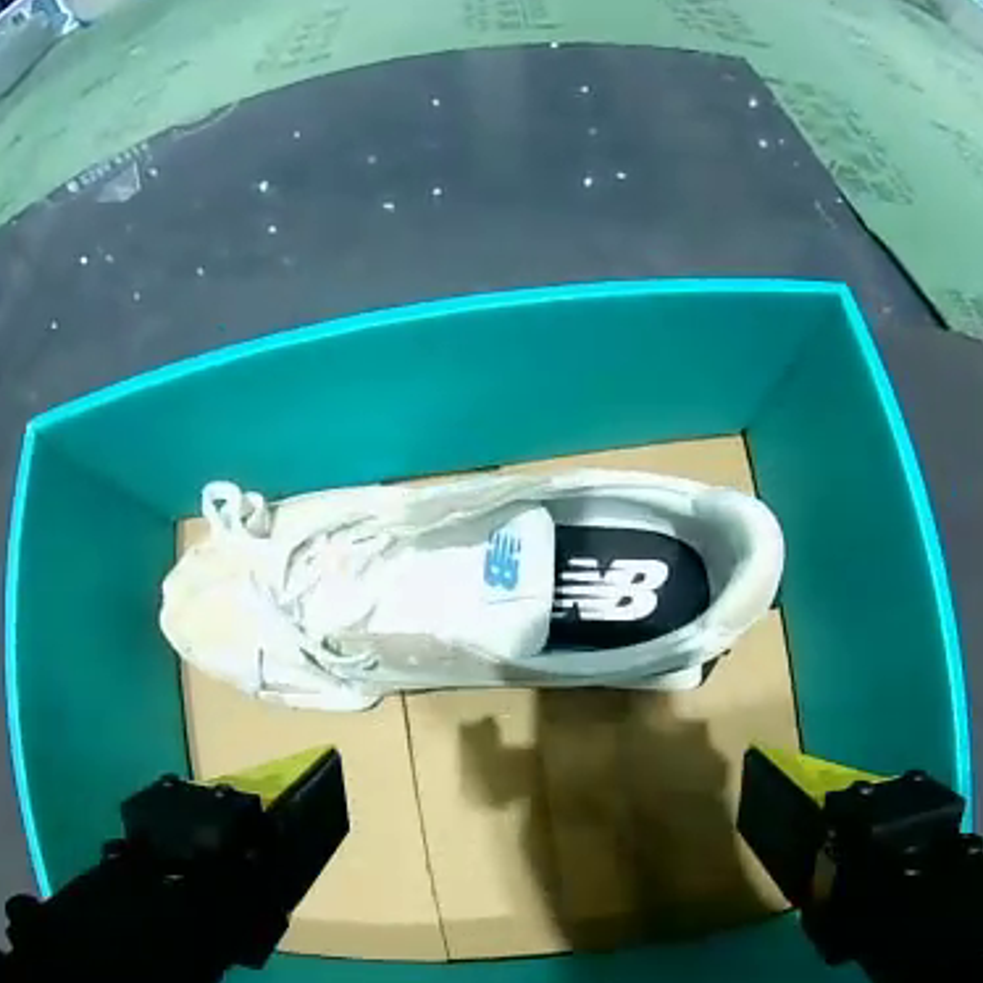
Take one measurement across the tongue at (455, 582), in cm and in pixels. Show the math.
Physical size ≈ 5.8 cm
Endpoints: (395, 582), (553, 582)
Apparent size = 553 - 395 = 158 px
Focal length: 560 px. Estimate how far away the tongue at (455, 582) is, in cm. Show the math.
Distance from the camera = focal length · physical size / apparent size = 560 · 5.8 / 158 = 20.6 cm
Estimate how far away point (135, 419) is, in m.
0.192
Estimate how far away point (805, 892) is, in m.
0.077
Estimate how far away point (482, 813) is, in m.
0.266
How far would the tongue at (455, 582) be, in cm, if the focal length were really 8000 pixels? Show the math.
Distance from the camera = focal length · physical size / apparent size = 8000 · 5.8 / 158 = 293.7 cm
